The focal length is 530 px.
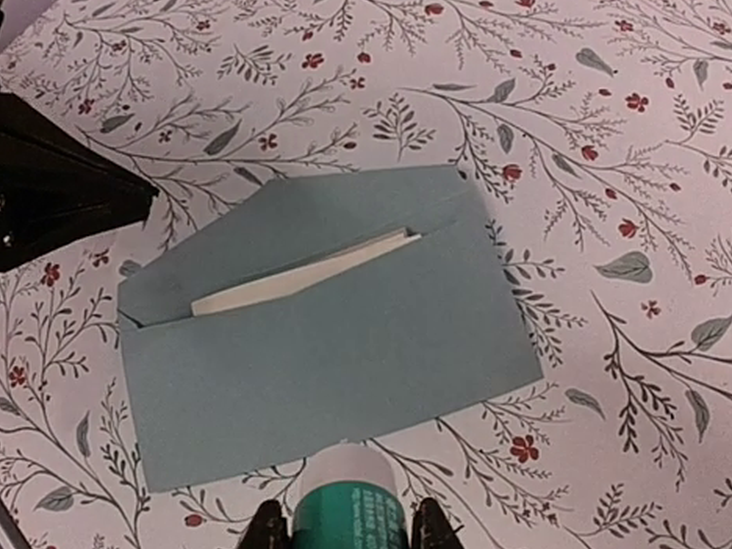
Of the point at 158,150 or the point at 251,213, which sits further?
the point at 158,150

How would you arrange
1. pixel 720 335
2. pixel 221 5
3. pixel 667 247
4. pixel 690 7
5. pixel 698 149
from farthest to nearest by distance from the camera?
pixel 221 5, pixel 690 7, pixel 698 149, pixel 667 247, pixel 720 335

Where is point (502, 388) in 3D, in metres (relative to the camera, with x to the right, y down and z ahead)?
(0.069, 0.058, 0.259)

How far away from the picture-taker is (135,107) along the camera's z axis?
392 mm

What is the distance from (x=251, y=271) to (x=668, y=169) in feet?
0.863

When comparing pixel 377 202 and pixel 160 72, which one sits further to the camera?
pixel 160 72

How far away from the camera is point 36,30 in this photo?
49.0cm

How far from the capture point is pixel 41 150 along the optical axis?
0.175 meters

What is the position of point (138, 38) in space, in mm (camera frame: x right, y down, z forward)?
(-212, -220, 433)

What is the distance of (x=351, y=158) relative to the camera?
0.333 metres

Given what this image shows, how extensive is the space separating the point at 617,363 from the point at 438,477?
0.355 feet

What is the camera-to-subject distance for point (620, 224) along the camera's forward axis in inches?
11.20

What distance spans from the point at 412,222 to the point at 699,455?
20.3cm

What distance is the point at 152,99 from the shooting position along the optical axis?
1.283 ft

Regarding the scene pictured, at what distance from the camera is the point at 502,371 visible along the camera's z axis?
10.36 inches

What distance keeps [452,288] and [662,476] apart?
149mm

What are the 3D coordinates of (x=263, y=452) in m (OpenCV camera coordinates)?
(-0.052, 0.093, 0.264)

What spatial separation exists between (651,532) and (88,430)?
316 mm

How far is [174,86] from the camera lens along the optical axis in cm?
39.2

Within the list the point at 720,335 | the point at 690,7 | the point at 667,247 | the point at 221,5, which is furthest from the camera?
the point at 221,5

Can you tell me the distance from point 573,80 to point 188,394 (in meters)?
0.316

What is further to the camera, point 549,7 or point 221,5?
point 221,5

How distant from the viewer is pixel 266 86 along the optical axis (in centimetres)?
37.2
